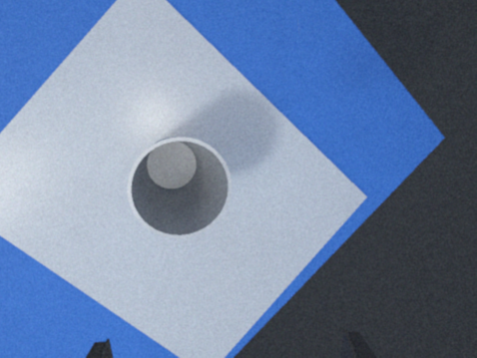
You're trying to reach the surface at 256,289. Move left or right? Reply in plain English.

To reach the surface at 256,289, the hand has to go right.

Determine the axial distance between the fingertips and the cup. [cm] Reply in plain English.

Counting only the direction the gripper points, the cup is ahead of the jaw tips by 29.0 centimeters.

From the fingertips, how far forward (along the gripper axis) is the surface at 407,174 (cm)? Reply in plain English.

Along the tool axis, the surface at 407,174 sits beyond the tool tip by 34.3 centimeters.

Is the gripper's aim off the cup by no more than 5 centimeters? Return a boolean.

False

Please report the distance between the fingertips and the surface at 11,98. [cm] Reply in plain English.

The Euclidean distance from the gripper fingertips to the surface at 11,98 is 35.6 centimeters.

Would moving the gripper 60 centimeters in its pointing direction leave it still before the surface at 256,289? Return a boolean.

False

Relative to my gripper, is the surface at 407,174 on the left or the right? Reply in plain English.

Relative to the end effector, the surface at 407,174 falls on the right.

